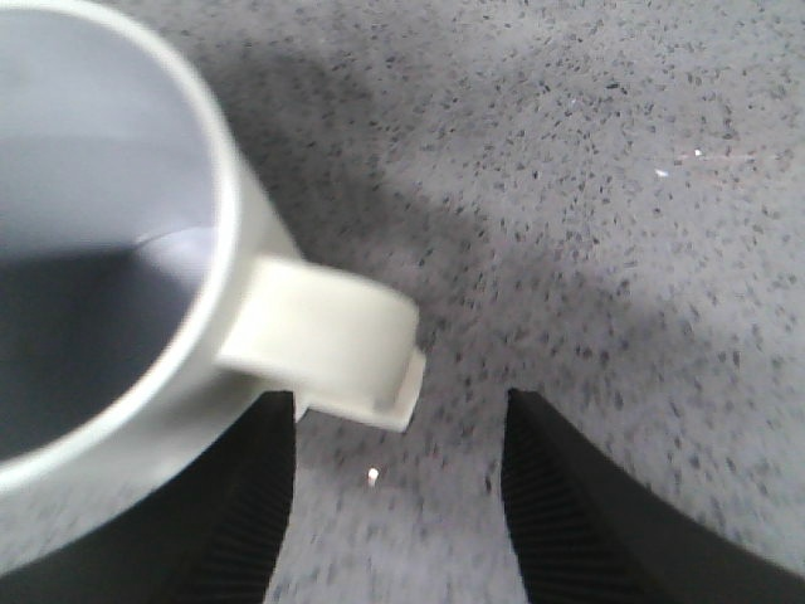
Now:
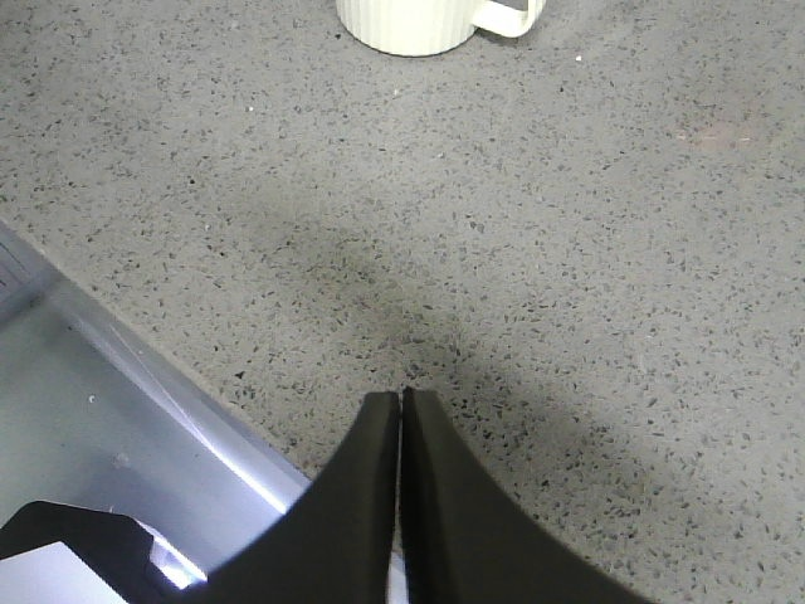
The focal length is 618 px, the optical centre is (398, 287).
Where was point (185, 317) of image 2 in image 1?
out of view
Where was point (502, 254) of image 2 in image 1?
out of view
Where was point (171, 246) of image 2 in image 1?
out of view
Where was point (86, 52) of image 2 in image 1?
out of view
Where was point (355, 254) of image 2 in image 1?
out of view
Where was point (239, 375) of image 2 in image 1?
out of view
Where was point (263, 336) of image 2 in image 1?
out of view
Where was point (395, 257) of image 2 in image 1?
out of view
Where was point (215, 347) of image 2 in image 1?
out of view
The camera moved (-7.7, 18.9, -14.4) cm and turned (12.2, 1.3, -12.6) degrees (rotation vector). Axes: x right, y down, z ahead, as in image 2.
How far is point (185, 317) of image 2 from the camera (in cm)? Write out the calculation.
In image 1: out of view, so can't triangulate
Depth by eye ≈ 23.6 cm
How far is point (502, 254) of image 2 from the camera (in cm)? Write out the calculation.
In image 1: out of view, so can't triangulate
Depth by eye ≈ 25.4 cm
